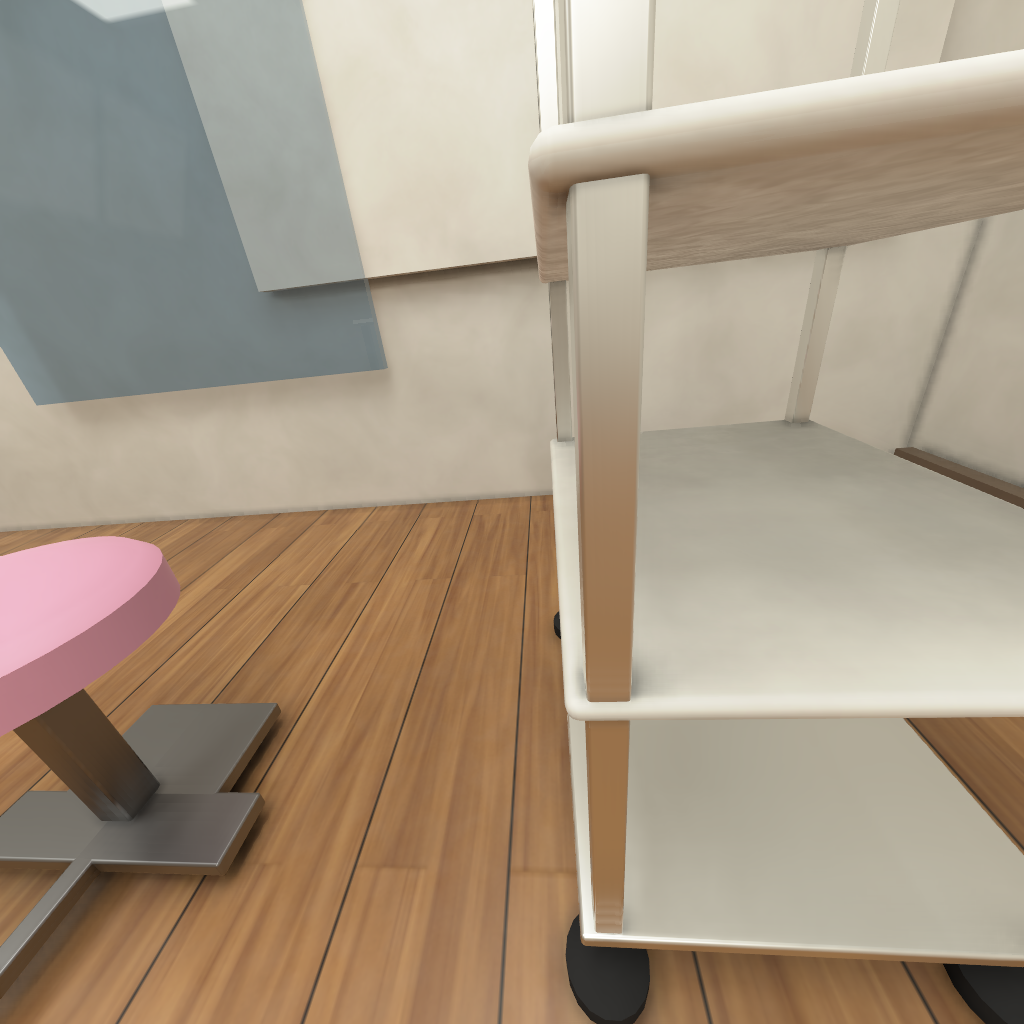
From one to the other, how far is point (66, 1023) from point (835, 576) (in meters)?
1.042

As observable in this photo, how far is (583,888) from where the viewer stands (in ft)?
1.536

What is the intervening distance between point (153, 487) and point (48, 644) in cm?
191.0

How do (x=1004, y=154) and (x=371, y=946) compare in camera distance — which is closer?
(x=1004, y=154)

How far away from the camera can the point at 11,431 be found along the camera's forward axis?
1843mm

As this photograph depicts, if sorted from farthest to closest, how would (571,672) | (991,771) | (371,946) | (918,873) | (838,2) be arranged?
(838,2), (991,771), (371,946), (918,873), (571,672)

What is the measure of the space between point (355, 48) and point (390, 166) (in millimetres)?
272

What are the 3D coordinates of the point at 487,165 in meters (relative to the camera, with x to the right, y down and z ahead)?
(-0.075, -1.066, 1.251)

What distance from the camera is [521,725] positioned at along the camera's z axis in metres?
0.814

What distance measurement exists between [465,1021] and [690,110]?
82.1 cm

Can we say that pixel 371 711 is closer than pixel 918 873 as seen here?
No

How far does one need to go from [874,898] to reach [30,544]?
3.050 metres

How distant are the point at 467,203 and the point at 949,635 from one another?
153.9cm

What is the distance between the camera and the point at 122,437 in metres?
1.820

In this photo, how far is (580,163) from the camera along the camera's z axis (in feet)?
0.481

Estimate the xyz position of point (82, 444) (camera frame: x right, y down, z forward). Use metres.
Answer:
(-1.953, -0.307, 1.849)

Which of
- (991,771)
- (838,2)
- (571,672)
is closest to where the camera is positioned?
(571,672)

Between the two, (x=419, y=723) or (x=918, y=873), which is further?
(x=419, y=723)

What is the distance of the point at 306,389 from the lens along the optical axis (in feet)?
5.474

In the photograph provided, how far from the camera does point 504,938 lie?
1.770 ft

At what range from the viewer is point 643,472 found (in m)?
0.625

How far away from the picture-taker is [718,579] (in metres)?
0.377

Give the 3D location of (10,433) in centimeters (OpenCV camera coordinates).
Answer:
(-227.9, -35.7, 184.8)
